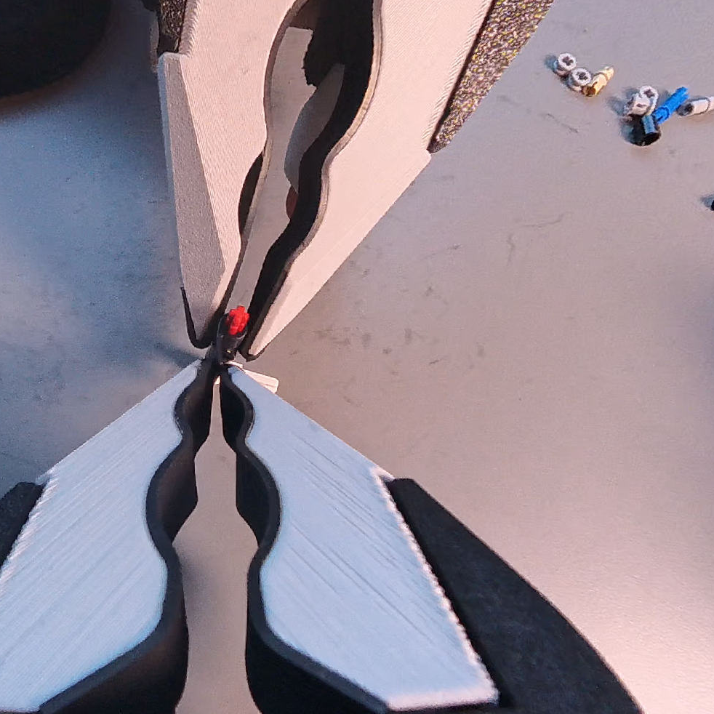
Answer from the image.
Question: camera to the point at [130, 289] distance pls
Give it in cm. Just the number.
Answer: 17.9

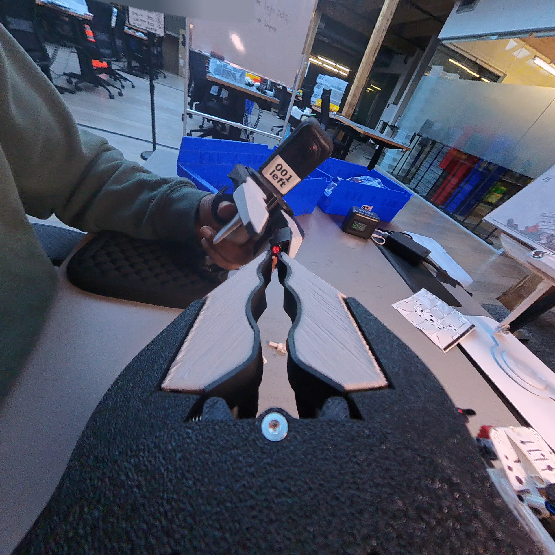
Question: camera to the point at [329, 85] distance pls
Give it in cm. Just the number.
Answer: 482.9

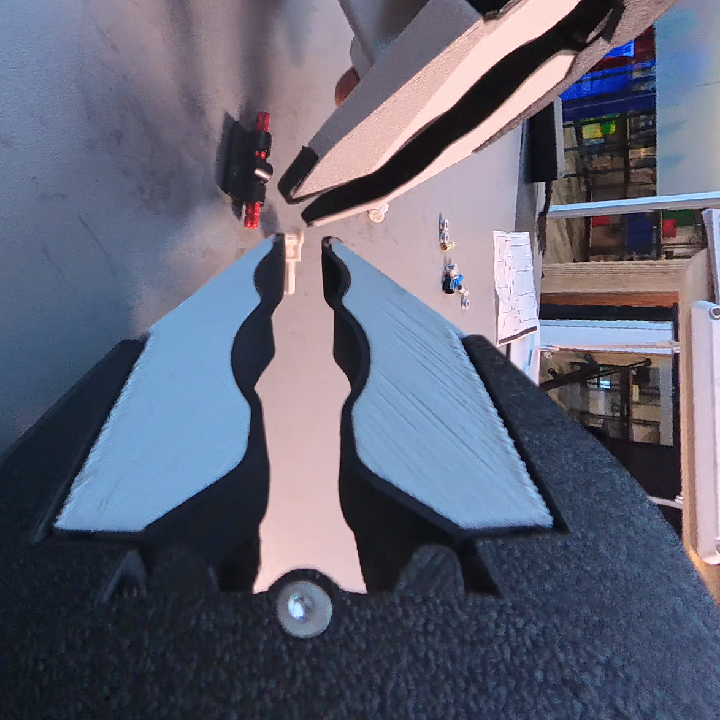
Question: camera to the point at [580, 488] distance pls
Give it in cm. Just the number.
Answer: 7.5

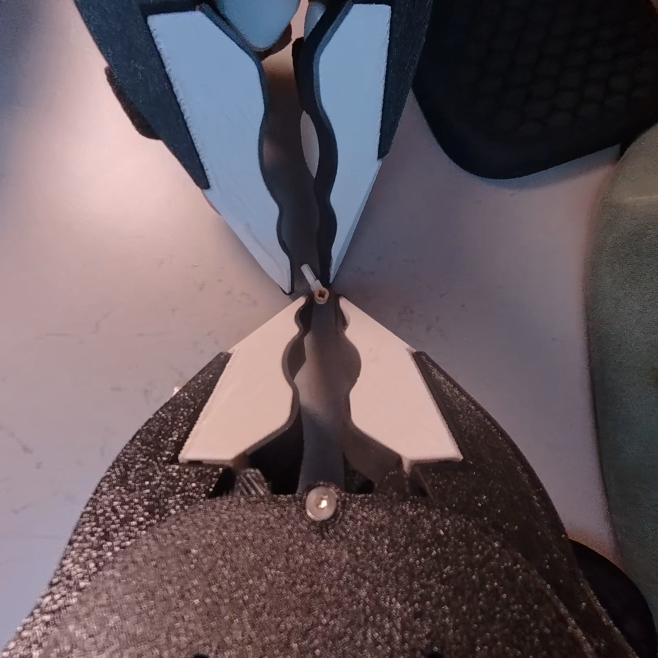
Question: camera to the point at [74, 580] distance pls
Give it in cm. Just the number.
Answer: 4.6

